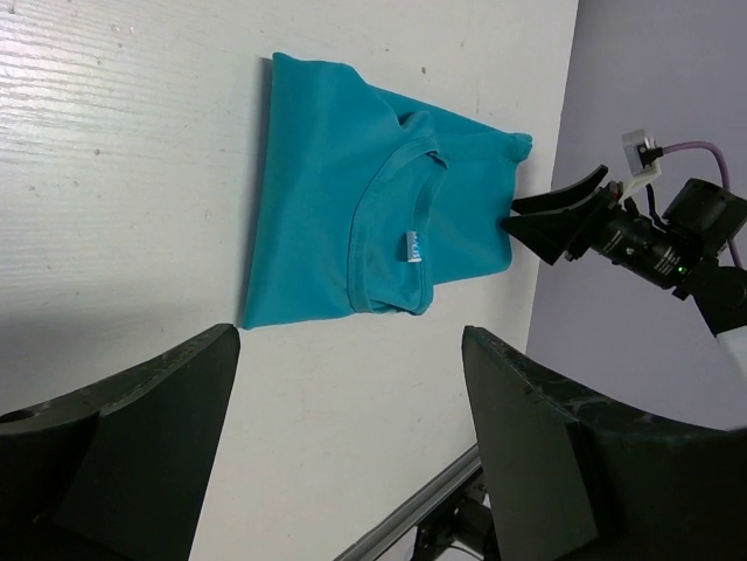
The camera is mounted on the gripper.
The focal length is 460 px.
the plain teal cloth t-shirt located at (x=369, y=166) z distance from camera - 33.2 cm
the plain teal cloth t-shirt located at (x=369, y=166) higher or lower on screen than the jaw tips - higher
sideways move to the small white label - right 4.6 cm
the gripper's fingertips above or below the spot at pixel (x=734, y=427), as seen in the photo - above
